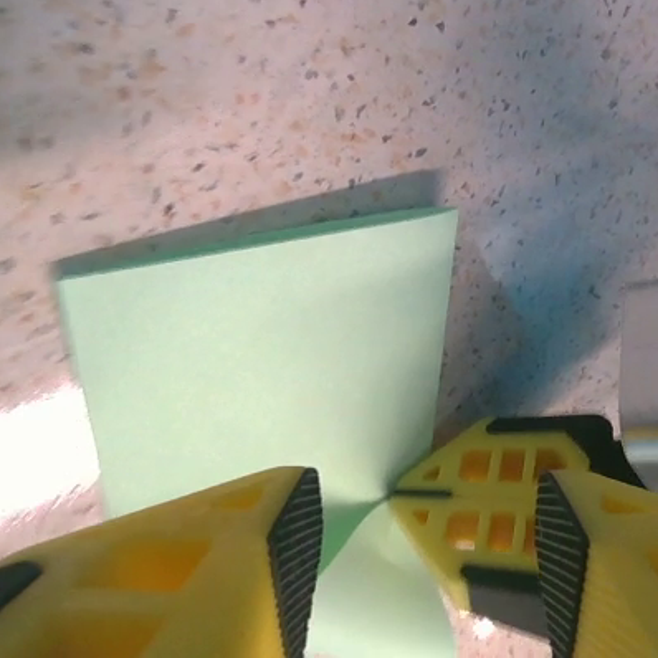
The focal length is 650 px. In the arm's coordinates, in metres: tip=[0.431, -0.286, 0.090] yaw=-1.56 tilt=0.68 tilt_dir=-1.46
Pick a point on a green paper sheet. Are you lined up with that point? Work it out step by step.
Green paper sheet: pixel (285, 348)
Spot straight below the gripper: (223, 308)
Gap right in the image: about 0.014 m
Gap up in the image: about -0.016 m
Image right, in the arm's axes = (cos(yaw), sin(yaw)) = (cos(-1.56), sin(-1.56)) = (0.011, -1.000)
Image up, in the arm's axes = (-sin(yaw), cos(yaw)) = (1.000, 0.011)
Move = gap right * image right + gap up * image up = 0.014 * (0.011, -1.000) + (-0.016) * (1.000, 0.011) = (-0.016, -0.014) m
Goal = tip + move = (0.431, -0.286) + (-0.016, -0.014) = (0.415, -0.300) m
Length of the move = sqrt((-0.016)^2 + (-0.014)^2) = 0.021 m
Lined up (within 0.02 m)? 0.021 >= 0.02, so no
